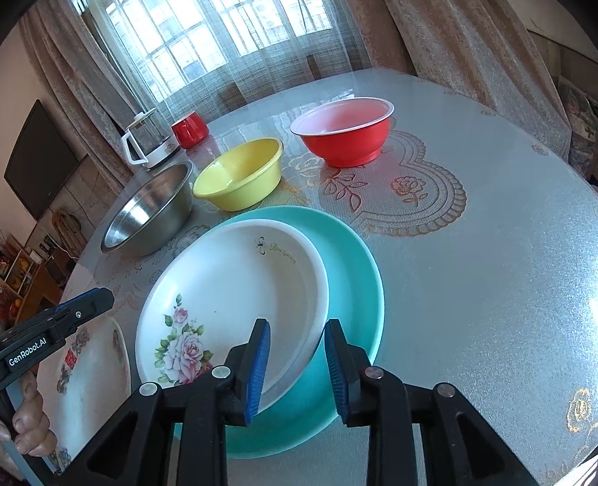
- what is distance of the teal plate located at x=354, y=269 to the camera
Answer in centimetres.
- 15 cm
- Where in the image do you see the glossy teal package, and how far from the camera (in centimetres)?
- no glossy teal package visible
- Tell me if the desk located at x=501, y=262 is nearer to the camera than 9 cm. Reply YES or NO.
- NO
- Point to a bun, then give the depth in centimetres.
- can't see any bun
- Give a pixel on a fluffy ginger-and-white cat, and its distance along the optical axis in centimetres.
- not in frame
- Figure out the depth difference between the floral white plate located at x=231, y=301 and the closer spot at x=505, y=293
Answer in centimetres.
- 6 cm
